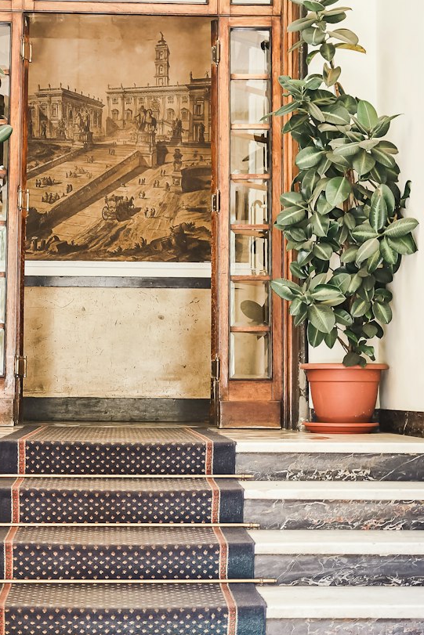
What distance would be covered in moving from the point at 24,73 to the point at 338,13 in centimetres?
194

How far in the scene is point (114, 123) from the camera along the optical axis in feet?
29.6

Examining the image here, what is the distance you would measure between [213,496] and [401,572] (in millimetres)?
760

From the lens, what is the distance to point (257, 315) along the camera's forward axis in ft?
19.7

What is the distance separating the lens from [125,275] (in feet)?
27.6

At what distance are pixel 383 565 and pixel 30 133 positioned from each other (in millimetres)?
6161

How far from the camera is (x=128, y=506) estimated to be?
4001 mm

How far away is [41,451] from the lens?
14.0 ft

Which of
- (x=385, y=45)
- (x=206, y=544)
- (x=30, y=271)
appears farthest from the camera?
(x=30, y=271)

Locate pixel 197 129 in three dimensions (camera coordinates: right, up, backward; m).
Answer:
(-0.13, 1.67, -9.09)

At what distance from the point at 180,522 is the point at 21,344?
2.29 metres

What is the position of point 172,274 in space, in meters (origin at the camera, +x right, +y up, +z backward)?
(-0.33, 0.36, -8.50)

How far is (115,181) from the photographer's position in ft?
29.3

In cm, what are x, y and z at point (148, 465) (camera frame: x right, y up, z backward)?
(-27, -62, -429)

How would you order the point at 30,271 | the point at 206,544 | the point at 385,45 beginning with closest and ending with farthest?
the point at 206,544 → the point at 385,45 → the point at 30,271

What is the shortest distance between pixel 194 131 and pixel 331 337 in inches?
170

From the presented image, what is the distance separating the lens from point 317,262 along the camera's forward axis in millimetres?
5461

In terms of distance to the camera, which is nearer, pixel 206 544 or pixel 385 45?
pixel 206 544

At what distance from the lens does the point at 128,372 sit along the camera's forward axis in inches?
323

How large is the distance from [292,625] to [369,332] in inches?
87.3

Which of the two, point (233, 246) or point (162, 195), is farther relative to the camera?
point (162, 195)

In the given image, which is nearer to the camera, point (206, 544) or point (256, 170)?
point (206, 544)

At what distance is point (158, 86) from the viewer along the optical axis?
9.04 m
